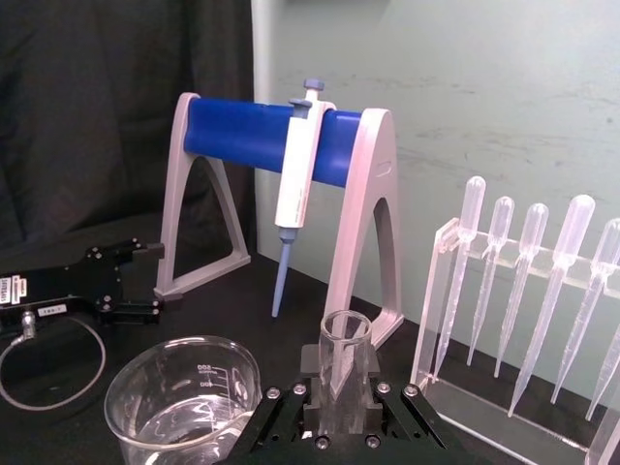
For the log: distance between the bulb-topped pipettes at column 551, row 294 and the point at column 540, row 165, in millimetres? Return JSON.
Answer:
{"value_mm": 414}
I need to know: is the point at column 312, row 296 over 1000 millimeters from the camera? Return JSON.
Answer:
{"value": false}
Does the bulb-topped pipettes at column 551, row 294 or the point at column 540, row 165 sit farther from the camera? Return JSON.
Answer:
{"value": "point at column 540, row 165"}
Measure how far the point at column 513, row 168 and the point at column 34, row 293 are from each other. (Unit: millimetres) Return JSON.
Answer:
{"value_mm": 686}
